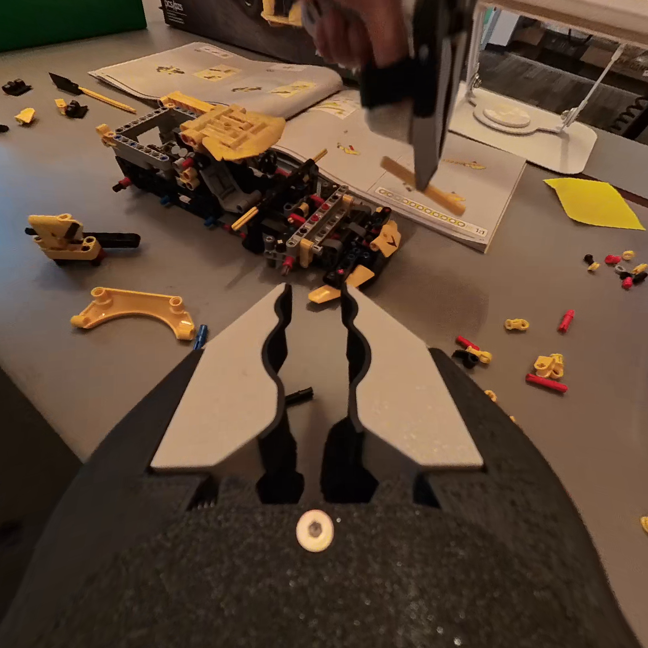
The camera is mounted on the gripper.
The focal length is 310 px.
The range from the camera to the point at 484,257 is 26.6 cm.
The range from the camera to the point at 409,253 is 26.0 cm.
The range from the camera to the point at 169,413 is 7.4 cm.
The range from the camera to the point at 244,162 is 23.7 cm.
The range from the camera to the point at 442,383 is 8.3 cm.
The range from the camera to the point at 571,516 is 5.6 cm.
